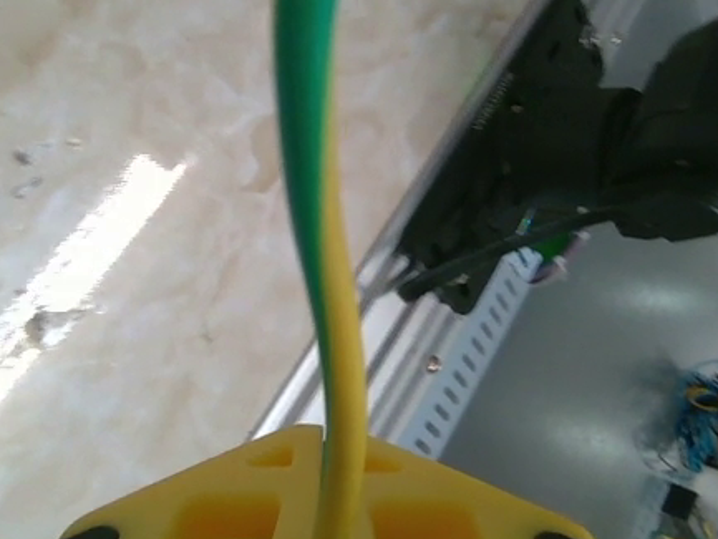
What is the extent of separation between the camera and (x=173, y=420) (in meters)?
0.252

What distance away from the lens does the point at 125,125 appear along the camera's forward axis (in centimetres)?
21.5

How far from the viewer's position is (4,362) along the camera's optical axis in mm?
202

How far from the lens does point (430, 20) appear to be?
31.2 centimetres

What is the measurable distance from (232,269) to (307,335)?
0.175ft

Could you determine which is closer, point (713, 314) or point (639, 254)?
point (639, 254)

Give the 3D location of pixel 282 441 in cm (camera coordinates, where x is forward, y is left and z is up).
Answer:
(8.7, 1.0, -2.2)

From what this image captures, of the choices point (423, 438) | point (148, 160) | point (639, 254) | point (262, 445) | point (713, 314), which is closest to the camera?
point (262, 445)

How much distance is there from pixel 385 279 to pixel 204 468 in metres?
0.248

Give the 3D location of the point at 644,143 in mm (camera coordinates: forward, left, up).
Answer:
(277, -120, 53)

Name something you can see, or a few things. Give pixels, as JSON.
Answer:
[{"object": "yellow-green cable", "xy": [299, 70]}]

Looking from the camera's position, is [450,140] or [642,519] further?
[642,519]

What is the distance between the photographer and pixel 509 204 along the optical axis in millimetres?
359

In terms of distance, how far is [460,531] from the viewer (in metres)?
0.074

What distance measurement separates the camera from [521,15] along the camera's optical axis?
36.5 centimetres

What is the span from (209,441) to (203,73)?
0.145 meters

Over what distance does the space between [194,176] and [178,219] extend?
1.7 cm

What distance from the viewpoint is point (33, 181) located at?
19.7 cm
